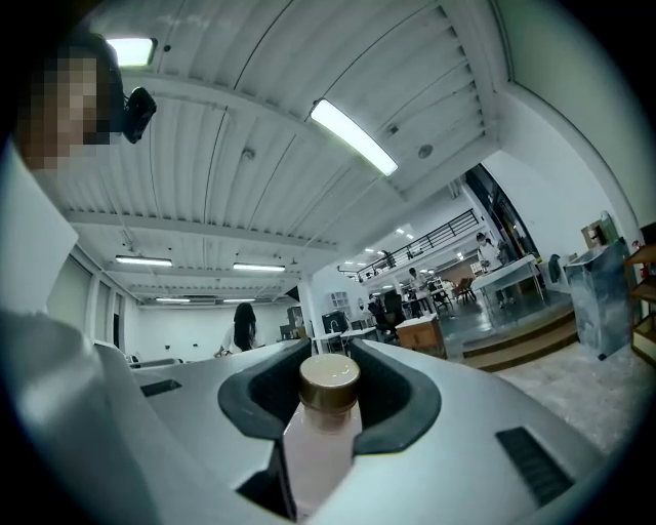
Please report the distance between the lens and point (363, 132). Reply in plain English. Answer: That's 1.15 m.
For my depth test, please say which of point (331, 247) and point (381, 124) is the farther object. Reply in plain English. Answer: Point (331, 247) is more distant.
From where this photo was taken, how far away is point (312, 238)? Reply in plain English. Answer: 3.01 m or so.
